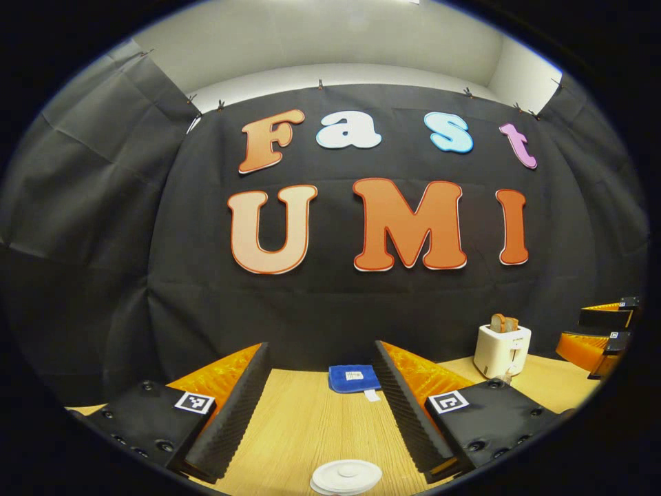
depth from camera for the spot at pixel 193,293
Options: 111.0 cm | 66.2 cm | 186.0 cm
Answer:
66.2 cm
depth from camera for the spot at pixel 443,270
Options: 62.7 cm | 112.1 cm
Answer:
62.7 cm
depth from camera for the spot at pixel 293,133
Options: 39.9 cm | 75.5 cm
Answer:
75.5 cm
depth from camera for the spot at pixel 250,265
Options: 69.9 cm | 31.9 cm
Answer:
69.9 cm
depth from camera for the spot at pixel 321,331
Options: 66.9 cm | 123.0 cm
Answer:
66.9 cm
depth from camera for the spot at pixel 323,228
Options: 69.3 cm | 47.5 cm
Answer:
69.3 cm
